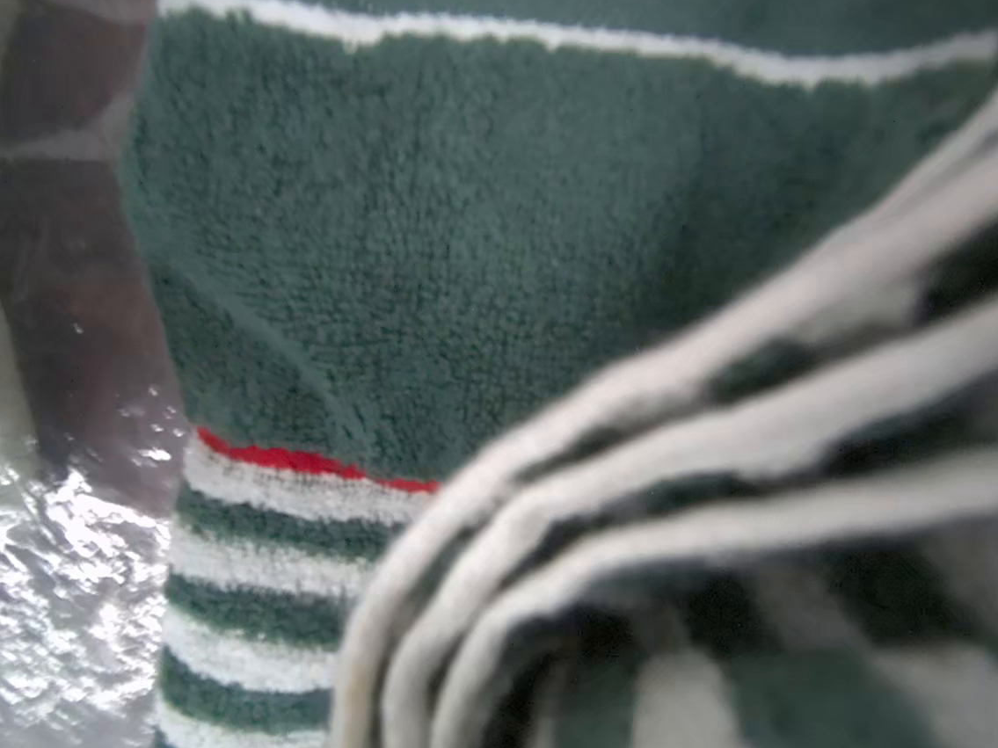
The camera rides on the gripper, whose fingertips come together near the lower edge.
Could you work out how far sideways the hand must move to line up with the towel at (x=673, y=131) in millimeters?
22 right

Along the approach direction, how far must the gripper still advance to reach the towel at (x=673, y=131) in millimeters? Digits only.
18

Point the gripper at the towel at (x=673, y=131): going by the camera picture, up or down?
up

